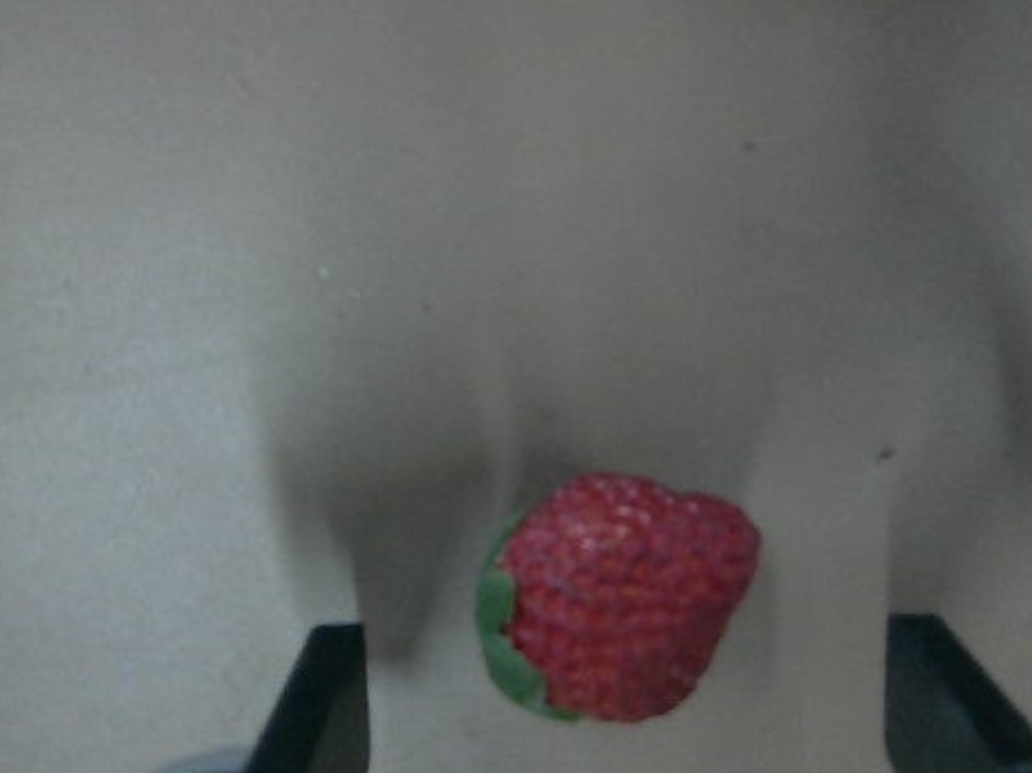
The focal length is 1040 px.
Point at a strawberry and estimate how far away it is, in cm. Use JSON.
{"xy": [612, 585], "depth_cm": 12.8}
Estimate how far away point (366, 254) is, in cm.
14.7
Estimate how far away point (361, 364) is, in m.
0.15
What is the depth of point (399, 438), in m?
0.15
